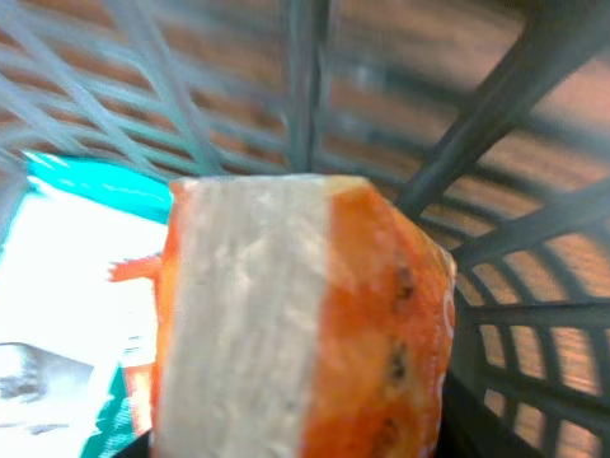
camera to the spot at [592, 360] distance pls
A rough figure will do. Answer: Approximately 4 inches
Identify whichever of the spot at [106, 112] and the spot at [95, 305] lies farther from the camera. Answer: The spot at [95, 305]
Which of these is closer to the viewer: the spot at [141, 263] or the spot at [118, 87]? Answer: The spot at [118, 87]
